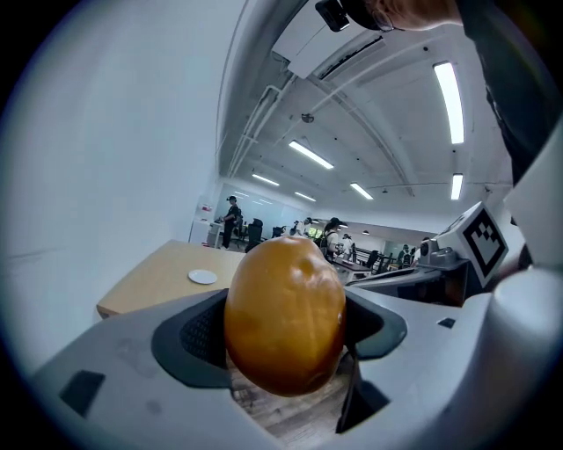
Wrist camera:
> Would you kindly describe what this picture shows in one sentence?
A gripper holds a shiny, rounded orange-brown object in the foreground, with a light wooden table, a white dish and several people in a large white room behind it.
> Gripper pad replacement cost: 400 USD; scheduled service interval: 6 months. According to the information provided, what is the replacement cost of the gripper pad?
400 USD
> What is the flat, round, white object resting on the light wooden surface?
A small white plate
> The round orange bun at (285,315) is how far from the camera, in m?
0.06 meters
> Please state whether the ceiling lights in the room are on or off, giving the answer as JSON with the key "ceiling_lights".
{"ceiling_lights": "on"}
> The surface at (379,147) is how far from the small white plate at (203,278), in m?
3.58 meters
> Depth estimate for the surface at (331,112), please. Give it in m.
2.07 meters
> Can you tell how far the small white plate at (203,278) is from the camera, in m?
0.60 meters
